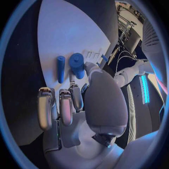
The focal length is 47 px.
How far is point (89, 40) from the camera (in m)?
0.11
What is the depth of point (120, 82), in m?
0.32
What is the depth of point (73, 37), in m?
0.07
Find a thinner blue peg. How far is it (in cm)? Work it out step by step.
Pixel: (60, 69)
Edge pixels: (60, 56), (60, 83)
Size in pixels = 83 - 56 = 27 px
True size ≈ 5.0 cm
Distance = focal length × true size / size in pixels = 47 × 5.0 / 27 = 8.7 cm
